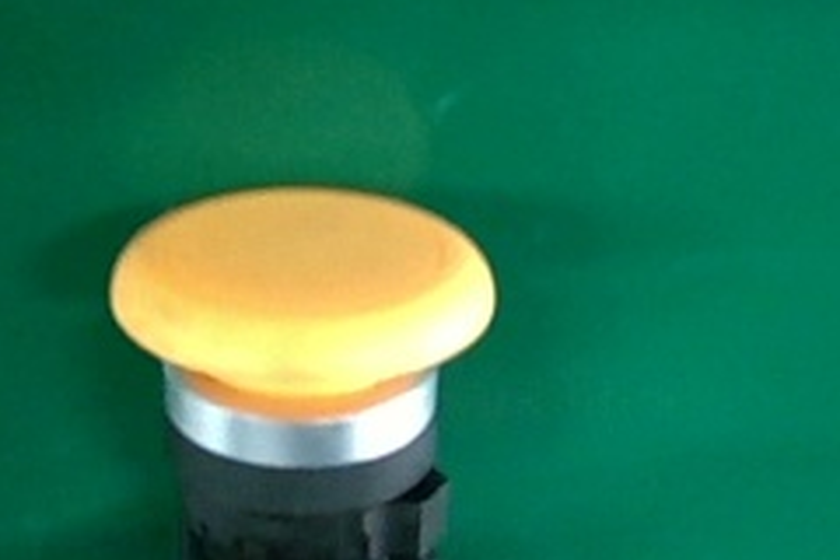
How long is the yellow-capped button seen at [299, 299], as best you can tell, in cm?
Approximately 4.0 cm.

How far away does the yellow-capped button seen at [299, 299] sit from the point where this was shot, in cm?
About 13.8 cm from the camera.

